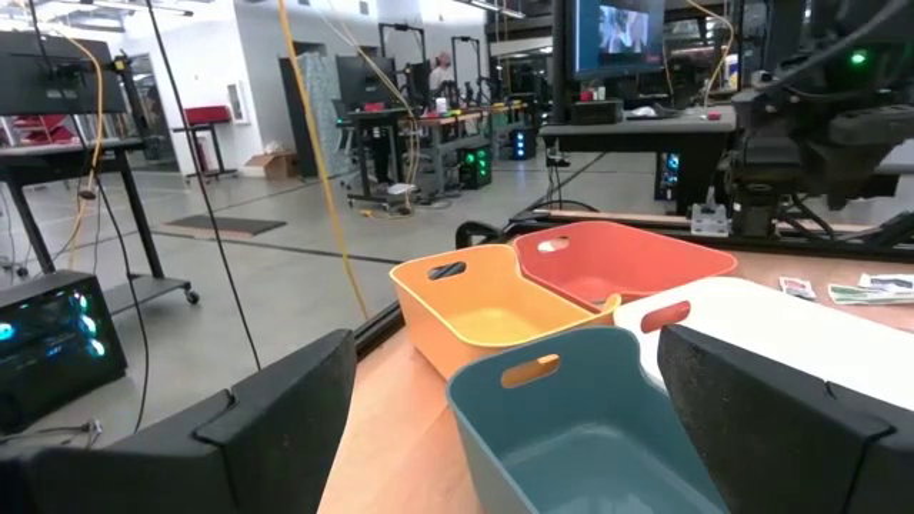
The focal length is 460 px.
the teal bin at column 579, row 449 height off gripper centerline, wrist view	Down: 185 millimetres
end effector to the teal bin at column 579, row 449 axial	170 millimetres
the teal bin at column 579, row 449 lateral offset	Right: 74 millimetres
axial distance tip to the orange bin at column 477, row 311	394 millimetres
